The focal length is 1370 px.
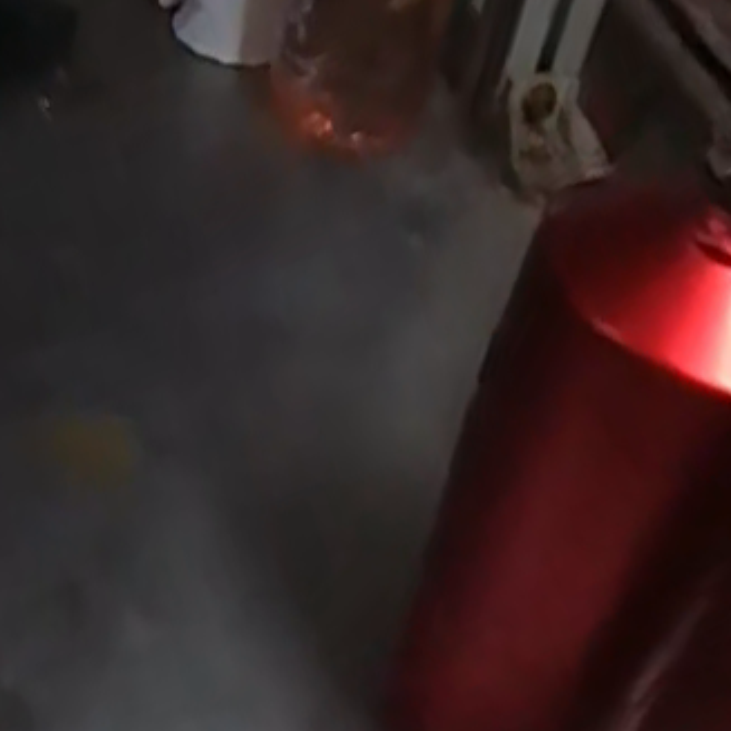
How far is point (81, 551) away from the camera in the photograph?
46.6 centimetres

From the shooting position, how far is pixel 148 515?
1.605 feet

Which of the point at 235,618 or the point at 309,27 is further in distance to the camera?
the point at 309,27

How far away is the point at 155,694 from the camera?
0.426 meters

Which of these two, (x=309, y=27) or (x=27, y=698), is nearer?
(x=27, y=698)

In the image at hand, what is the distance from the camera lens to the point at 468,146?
0.714 m

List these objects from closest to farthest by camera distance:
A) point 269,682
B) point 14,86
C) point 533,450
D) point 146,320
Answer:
point 533,450
point 269,682
point 146,320
point 14,86

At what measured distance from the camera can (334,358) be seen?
60.6 centimetres

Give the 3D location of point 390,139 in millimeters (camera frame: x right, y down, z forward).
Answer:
(13, -119, 721)

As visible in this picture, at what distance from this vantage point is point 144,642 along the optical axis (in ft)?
1.451

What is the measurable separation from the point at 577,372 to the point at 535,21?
13.81 inches

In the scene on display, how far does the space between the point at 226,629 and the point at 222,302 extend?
0.534 ft

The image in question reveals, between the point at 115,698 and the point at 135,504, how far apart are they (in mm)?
88

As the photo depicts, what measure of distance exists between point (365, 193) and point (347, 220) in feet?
0.050

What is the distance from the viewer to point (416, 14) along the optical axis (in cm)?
67.7

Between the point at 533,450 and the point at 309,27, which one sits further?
the point at 309,27

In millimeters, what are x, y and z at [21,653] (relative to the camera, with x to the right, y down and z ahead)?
(-106, 89, 423)

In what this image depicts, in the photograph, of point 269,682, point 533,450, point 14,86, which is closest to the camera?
point 533,450

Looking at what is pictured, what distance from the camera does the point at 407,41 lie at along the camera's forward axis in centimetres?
69.0

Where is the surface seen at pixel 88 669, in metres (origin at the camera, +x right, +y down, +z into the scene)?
(-0.086, 0.094, 0.427)

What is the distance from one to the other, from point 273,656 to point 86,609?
0.063m

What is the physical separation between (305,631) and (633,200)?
7.33 inches

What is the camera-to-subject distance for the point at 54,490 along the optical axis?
48.8 centimetres
